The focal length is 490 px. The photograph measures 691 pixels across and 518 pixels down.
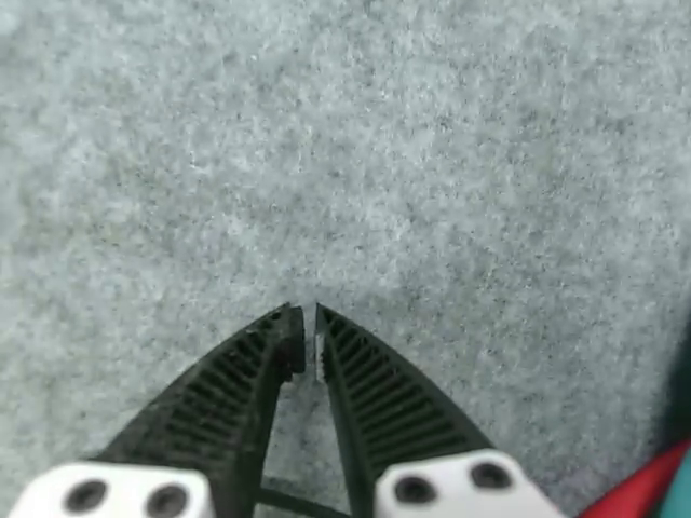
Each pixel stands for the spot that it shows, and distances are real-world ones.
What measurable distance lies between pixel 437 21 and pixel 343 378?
0.104 m

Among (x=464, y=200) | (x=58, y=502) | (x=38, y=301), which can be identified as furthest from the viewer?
(x=464, y=200)

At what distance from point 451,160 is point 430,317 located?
0.152 ft

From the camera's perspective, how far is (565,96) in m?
0.150

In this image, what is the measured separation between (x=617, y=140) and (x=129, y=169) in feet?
0.475

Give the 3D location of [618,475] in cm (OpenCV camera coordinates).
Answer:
(9.1, 7.3, 16.0)

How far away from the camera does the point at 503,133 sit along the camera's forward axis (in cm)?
14.6

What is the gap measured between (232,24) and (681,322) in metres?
0.168

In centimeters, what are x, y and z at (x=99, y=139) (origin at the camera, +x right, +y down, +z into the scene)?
(-6.0, -2.8, 12.4)

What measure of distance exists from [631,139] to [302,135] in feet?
0.344

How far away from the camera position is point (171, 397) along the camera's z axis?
93mm

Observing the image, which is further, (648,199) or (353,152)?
(648,199)

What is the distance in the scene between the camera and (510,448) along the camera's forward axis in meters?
0.150

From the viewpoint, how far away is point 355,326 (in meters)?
0.117

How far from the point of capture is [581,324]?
15.5 cm

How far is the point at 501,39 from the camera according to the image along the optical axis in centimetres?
14.5

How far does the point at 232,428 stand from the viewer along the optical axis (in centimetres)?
8.8

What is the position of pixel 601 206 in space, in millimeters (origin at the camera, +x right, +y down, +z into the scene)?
(82, -14, 155)

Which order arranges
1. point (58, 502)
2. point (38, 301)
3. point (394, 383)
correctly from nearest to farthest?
point (58, 502) → point (394, 383) → point (38, 301)

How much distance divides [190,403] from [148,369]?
0.135 feet

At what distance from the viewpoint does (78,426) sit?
0.410ft

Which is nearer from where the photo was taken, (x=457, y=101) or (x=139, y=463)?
(x=139, y=463)

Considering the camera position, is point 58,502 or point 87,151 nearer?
point 58,502
